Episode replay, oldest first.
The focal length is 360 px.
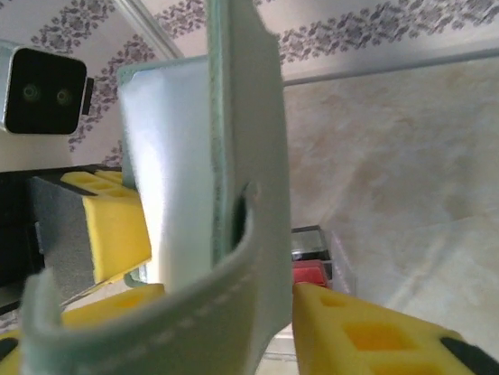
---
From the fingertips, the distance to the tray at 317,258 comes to 30.8 centimeters.
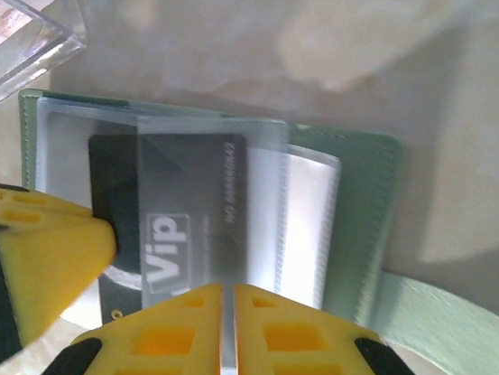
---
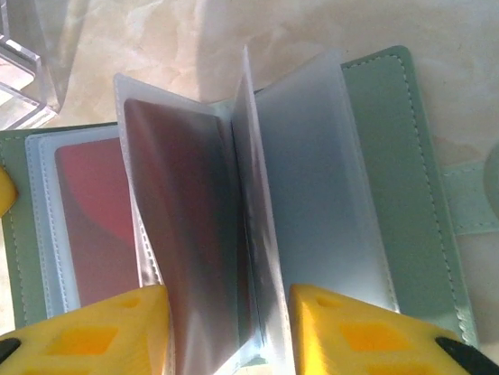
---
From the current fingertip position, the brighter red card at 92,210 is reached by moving 4.8 centimeters left, 0.4 centimeters up and 3.8 centimeters forward.
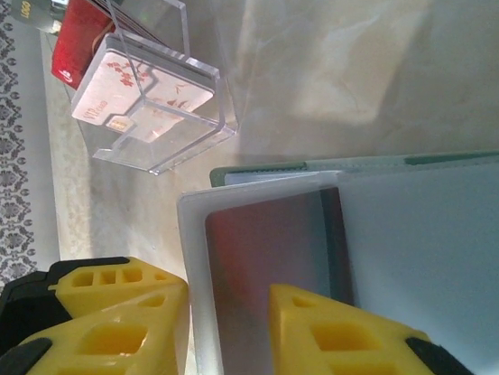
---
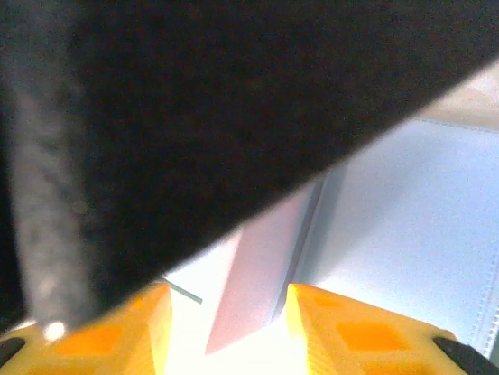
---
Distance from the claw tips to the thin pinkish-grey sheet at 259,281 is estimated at 4.2 centimeters.
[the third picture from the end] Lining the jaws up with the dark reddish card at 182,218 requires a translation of 1.4 centimeters left and 1.4 centimeters up.
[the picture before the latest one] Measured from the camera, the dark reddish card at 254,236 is 9.8 centimeters away.
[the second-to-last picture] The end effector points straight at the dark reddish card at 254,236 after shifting 0.7 centimeters right and 1.2 centimeters up.
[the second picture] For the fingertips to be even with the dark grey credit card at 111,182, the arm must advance 4.0 centimeters.
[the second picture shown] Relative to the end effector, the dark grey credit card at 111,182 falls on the left.
